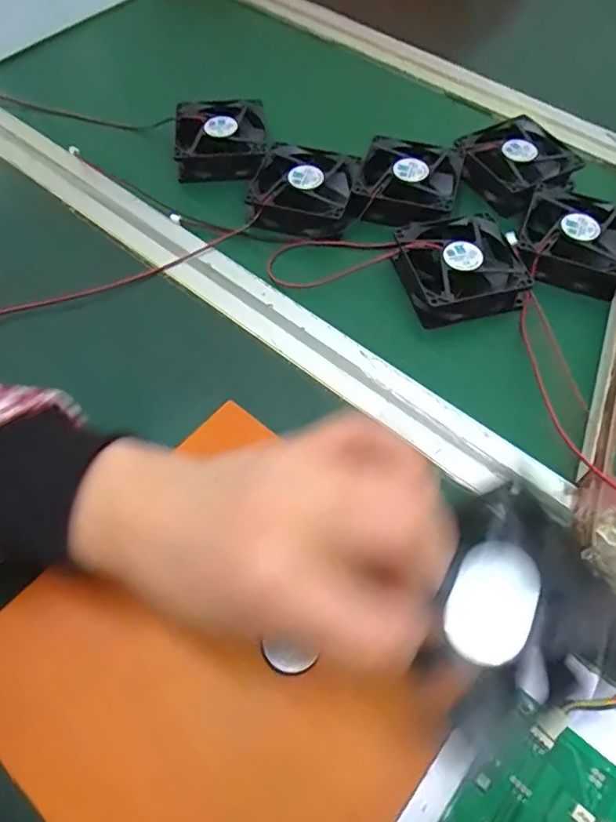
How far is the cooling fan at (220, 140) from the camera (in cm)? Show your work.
Edges: (174, 140), (267, 140)
Actual size ≈ 8.1 cm
Apparent size = 267 - 174 = 93 px
Focal length ≈ 550 px
Distance = focal length × actual size / apparent size = 550 × 8.1 / 93 = 47.9 cm
